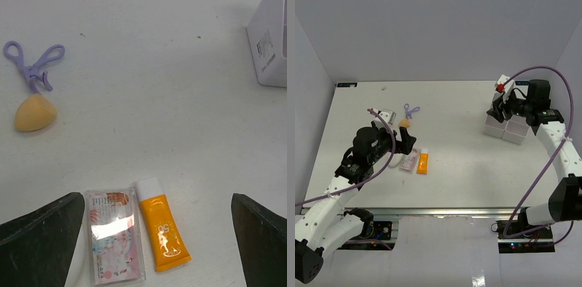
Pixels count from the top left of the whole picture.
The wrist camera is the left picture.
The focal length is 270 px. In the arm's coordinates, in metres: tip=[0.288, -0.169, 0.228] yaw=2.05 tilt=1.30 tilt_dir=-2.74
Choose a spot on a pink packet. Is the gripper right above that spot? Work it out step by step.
Pink packet: at (114, 237)
Going straight down, the gripper lands at: (120, 246)
Error right in the image: about -0.009 m
Error up in the image: about 0.010 m
Image right, in the arm's axes = (cos(yaw), sin(yaw)) = (cos(2.05), sin(2.05)) = (-0.461, 0.887)
Image up, in the arm's axes = (-sin(yaw), cos(yaw)) = (-0.887, -0.461)
Move = error right * image right + error up * image up = -0.009 * (-0.461, 0.887) + 0.010 * (-0.887, -0.461) = (-0.005, -0.013) m
New position = tip + move = (0.288, -0.169) + (-0.005, -0.013) = (0.283, -0.182) m
Distance to move = sqrt((-0.005)^2 + (-0.013)^2) = 0.014 m
Lined up (within 0.02 m)? 0.014 < 0.02, so yes
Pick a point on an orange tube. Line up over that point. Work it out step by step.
Orange tube: at (163, 231)
Going straight down, the gripper lands at: (120, 246)
Error right in the image: about 0.052 m
Error up in the image: about 0.019 m
Image right, in the arm's axes = (cos(yaw), sin(yaw)) = (cos(2.05), sin(2.05)) = (-0.461, 0.887)
Image up, in the arm's axes = (-sin(yaw), cos(yaw)) = (-0.887, -0.461)
Move = error right * image right + error up * image up = 0.052 * (-0.461, 0.887) + 0.019 * (-0.887, -0.461) = (-0.041, 0.037) m
New position = tip + move = (0.288, -0.169) + (-0.041, 0.037) = (0.247, -0.132) m
Distance to move = sqrt((-0.041)^2 + 0.037^2) = 0.055 m
Lined up before moving (within 0.02 m)? 0.055 >= 0.02, so no
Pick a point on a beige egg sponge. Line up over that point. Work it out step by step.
Beige egg sponge: at (35, 112)
Going straight down, the gripper lands at: (120, 246)
Error right in the image: about -0.119 m
Error up in the image: about 0.154 m
Image right, in the arm's axes = (cos(yaw), sin(yaw)) = (cos(2.05), sin(2.05)) = (-0.461, 0.887)
Image up, in the arm's axes = (-sin(yaw), cos(yaw)) = (-0.887, -0.461)
Move = error right * image right + error up * image up = -0.119 * (-0.461, 0.887) + 0.154 * (-0.887, -0.461) = (-0.082, -0.177) m
New position = tip + move = (0.288, -0.169) + (-0.082, -0.177) = (0.206, -0.346) m
Distance to move = sqrt((-0.082)^2 + (-0.177)^2) = 0.195 m
Lined up before moving (within 0.02 m)? 0.195 >= 0.02, so no
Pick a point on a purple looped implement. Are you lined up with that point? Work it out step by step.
Purple looped implement: at (31, 70)
Going straight down, the gripper lands at: (120, 246)
Error right in the image: about -0.142 m
Error up in the image: about 0.234 m
Image right, in the arm's axes = (cos(yaw), sin(yaw)) = (cos(2.05), sin(2.05)) = (-0.461, 0.887)
Image up, in the arm's axes = (-sin(yaw), cos(yaw)) = (-0.887, -0.461)
Move = error right * image right + error up * image up = -0.142 * (-0.461, 0.887) + 0.234 * (-0.887, -0.461) = (-0.142, -0.234) m
New position = tip + move = (0.288, -0.169) + (-0.142, -0.234) = (0.146, -0.403) m
Distance to move = sqrt((-0.142)^2 + (-0.234)^2) = 0.274 m
Lined up (within 0.02 m)? 0.274 >= 0.02, so no
